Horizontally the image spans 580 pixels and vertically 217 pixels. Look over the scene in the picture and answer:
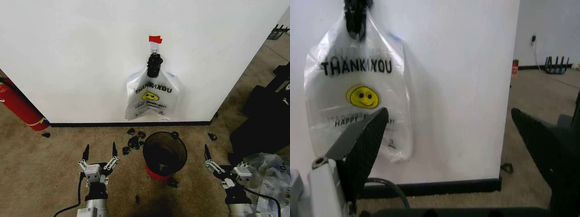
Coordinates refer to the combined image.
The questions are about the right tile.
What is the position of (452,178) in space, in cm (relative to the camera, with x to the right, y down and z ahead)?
(7.9, 22.6, 63.6)

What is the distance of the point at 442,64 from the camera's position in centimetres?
50.5

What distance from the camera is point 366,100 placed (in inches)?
19.81

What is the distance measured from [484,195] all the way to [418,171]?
30.4cm

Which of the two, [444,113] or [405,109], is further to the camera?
[444,113]

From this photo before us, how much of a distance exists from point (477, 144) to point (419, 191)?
294mm

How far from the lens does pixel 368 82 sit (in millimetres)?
482

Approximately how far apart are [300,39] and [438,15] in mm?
449

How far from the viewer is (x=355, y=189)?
2.97 inches

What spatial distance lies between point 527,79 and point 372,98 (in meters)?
2.361

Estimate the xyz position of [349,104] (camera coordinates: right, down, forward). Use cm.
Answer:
(-28.3, -1.1, 48.9)

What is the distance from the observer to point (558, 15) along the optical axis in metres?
2.384

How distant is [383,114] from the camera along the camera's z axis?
0.113 metres

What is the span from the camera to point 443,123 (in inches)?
22.21

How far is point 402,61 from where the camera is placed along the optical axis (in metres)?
0.423
